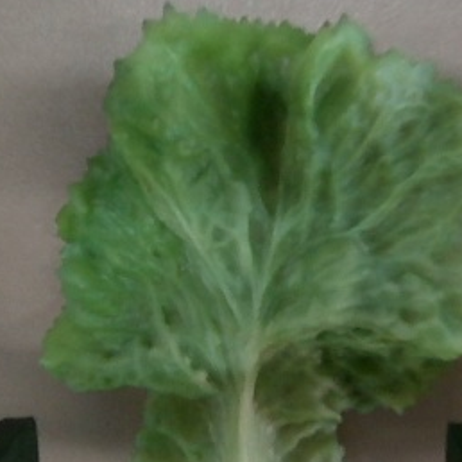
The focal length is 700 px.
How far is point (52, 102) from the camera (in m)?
0.18
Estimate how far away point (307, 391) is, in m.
0.19
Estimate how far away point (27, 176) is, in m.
0.19
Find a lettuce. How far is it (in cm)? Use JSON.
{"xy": [296, 228], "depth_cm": 17.5}
